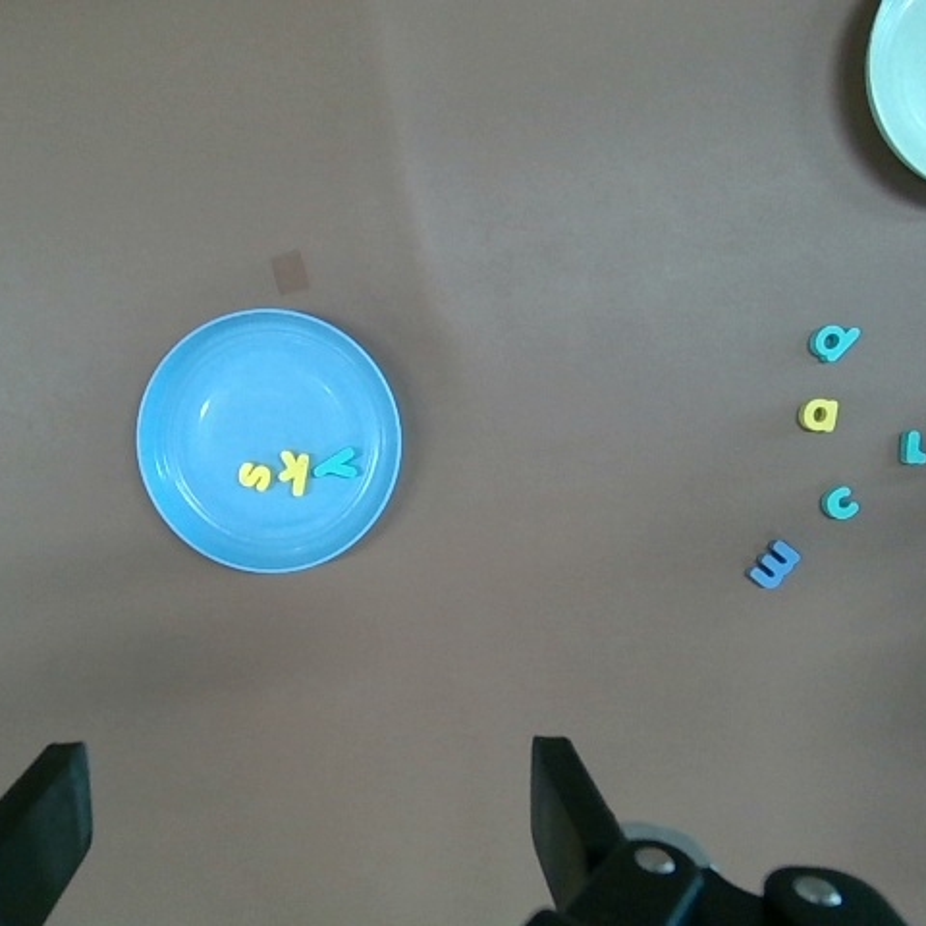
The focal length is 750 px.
The distance from the camera to the blue plate at (263, 384) is 57.5 centimeters.
The blue plate at (263, 384) is approximately 19.7 centimeters in width.
